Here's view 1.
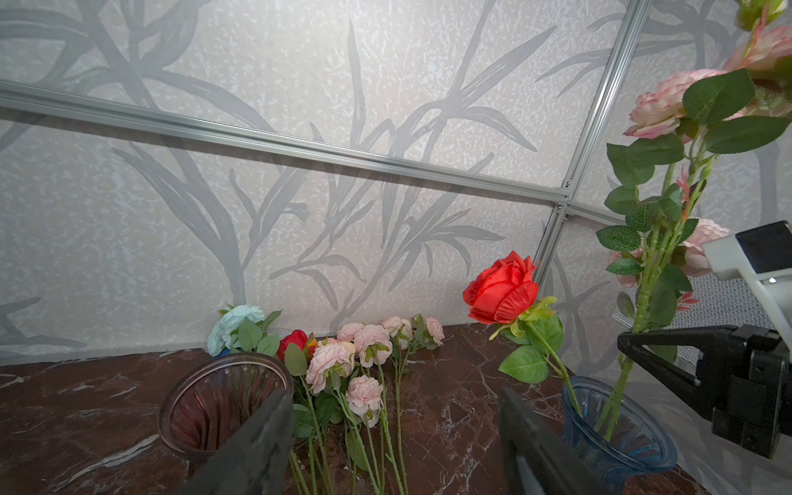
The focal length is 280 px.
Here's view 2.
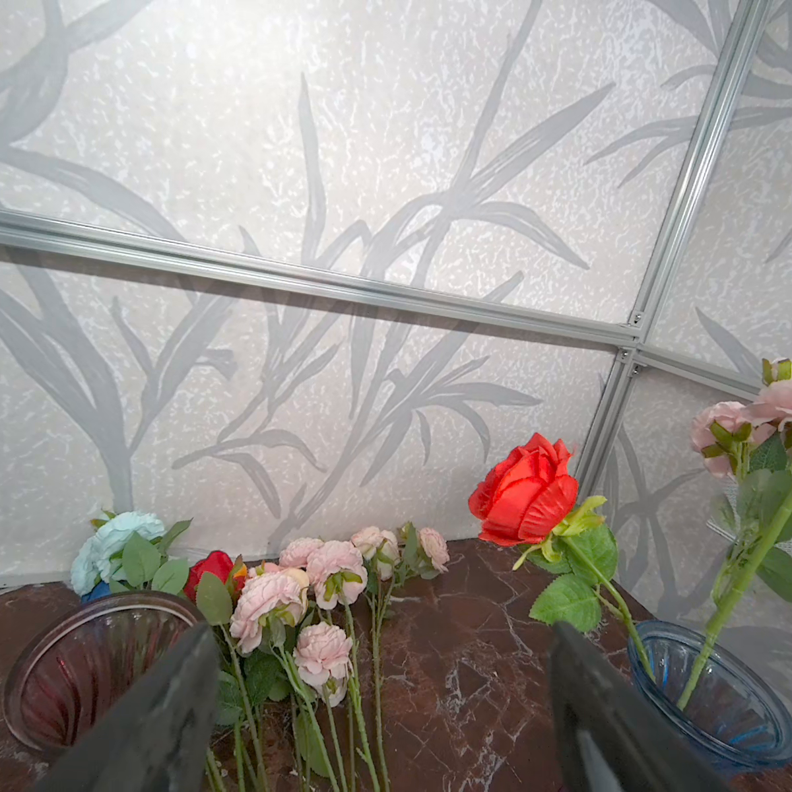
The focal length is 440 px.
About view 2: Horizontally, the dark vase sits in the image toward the left.
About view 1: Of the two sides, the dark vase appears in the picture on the right.
